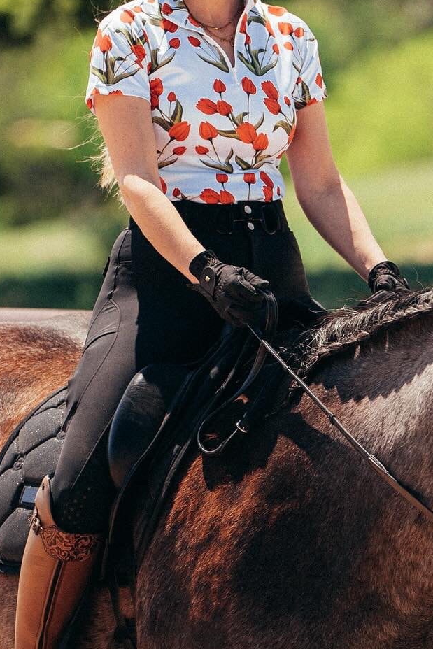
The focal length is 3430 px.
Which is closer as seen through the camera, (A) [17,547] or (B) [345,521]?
(B) [345,521]

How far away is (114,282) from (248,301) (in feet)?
2.66

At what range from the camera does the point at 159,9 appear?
6.60 metres

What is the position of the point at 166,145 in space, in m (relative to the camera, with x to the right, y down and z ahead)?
(-0.10, -0.34, 6.60)

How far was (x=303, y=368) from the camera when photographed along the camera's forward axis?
20.9 feet

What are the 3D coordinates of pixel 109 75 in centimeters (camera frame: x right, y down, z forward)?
(-20, -46, 642)

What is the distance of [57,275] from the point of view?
51.9 meters

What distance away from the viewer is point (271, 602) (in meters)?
6.14

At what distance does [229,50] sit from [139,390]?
0.72 m

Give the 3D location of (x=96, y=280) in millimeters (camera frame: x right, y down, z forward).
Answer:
(-1630, -594, 46878)

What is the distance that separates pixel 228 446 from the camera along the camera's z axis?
6.37 m

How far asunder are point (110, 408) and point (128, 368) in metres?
0.09

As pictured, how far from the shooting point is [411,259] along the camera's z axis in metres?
51.3

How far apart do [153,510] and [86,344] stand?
17.8 inches

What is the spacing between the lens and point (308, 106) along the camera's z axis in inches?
277

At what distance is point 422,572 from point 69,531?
36.5 inches

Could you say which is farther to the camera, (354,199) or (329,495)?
(354,199)

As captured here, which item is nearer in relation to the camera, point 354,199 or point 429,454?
point 429,454

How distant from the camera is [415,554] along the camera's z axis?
5.95m

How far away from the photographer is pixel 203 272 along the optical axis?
19.9ft

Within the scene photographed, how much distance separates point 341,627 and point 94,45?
127cm
